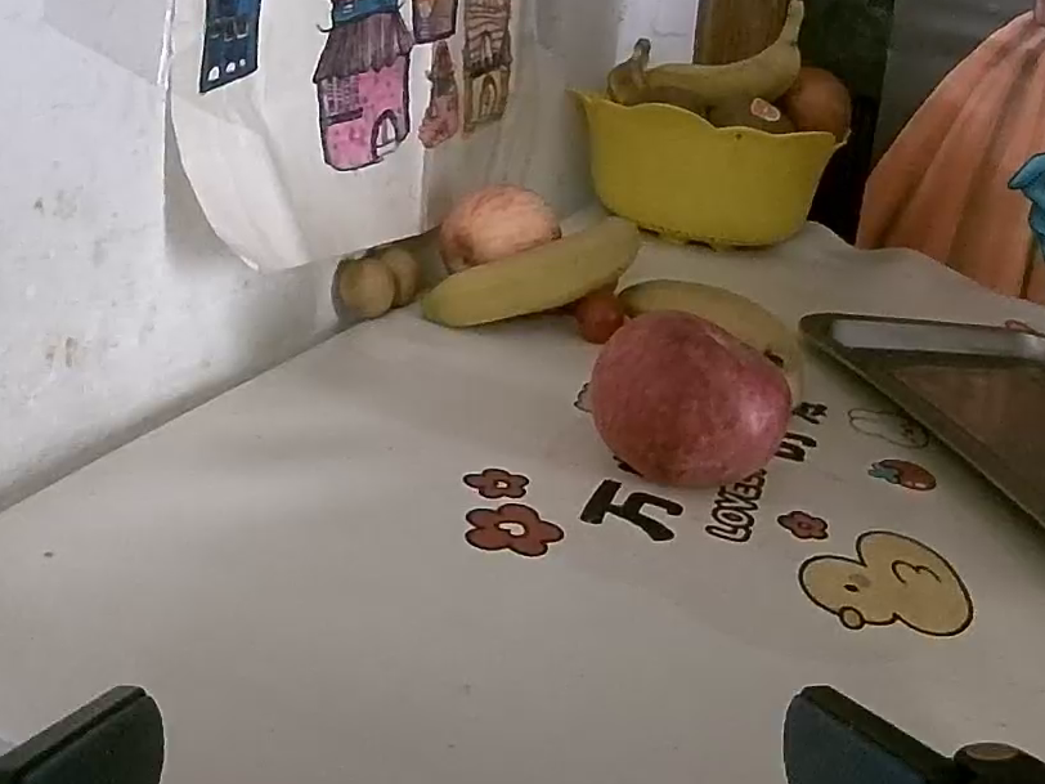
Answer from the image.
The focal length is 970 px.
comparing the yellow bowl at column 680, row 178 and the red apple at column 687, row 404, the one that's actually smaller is the red apple.
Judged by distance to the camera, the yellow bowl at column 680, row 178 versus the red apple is farther.
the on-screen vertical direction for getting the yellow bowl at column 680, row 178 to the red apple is down
